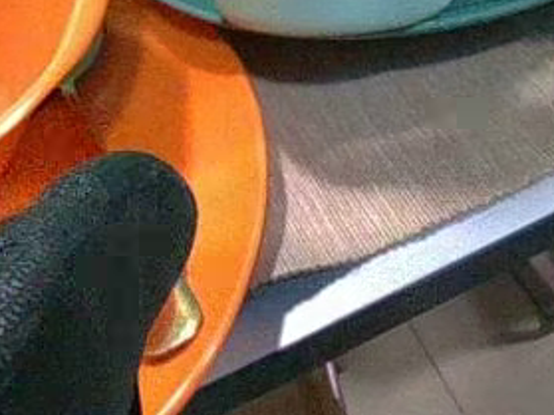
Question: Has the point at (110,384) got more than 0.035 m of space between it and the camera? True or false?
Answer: True

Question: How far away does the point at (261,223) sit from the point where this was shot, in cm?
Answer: 21.9 cm or so.

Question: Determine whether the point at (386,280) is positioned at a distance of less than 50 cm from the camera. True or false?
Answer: True

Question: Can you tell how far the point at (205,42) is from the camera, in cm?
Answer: The depth is 27.1 cm.

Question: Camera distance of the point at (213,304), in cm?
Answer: 20.7 cm, roughly.

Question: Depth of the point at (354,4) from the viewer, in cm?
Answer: I'd estimate 21.7 cm.

